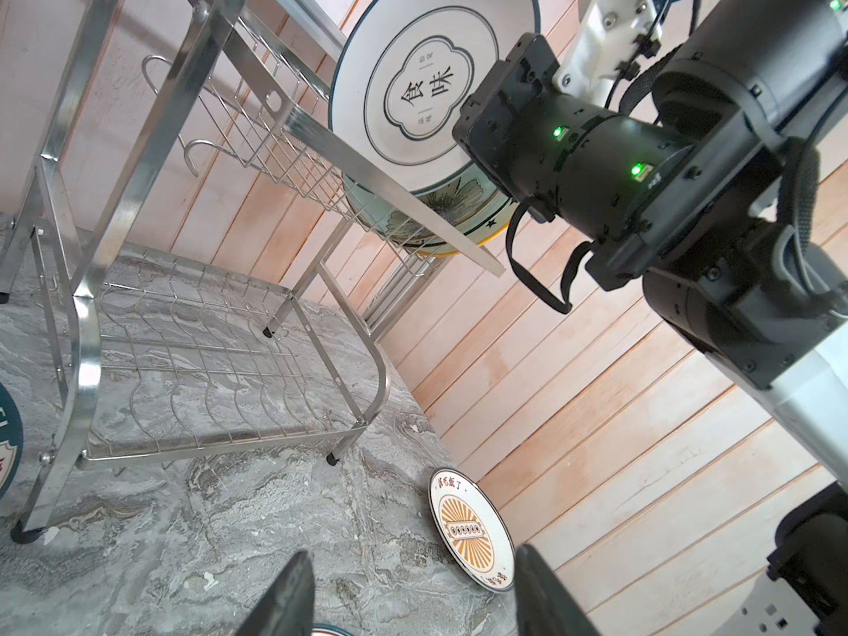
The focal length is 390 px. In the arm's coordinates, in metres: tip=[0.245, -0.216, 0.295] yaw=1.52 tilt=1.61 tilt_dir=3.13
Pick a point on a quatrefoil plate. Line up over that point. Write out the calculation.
Quatrefoil plate: pixel (422, 76)
Going straight down, the gripper lands: below the image
Gap right in the image: about -0.090 m
Gap up in the image: about 0.335 m
Image right, in the arm's axes = (cos(yaw), sin(yaw)) = (cos(1.52), sin(1.52)) = (0.051, 0.999)
Image up, in the arm's axes = (-sin(yaw), cos(yaw)) = (-0.999, 0.051)
Move = gap right * image right + gap up * image up = -0.090 * (0.051, 0.999) + 0.335 * (-0.999, 0.051) = (-0.339, -0.073) m
New position = tip + move = (0.245, -0.216) + (-0.339, -0.073) = (-0.094, -0.289) m
Distance to move = sqrt((-0.339)^2 + (-0.073)^2) = 0.347 m
Lined up already (within 0.02 m)? 0.347 >= 0.02, so no
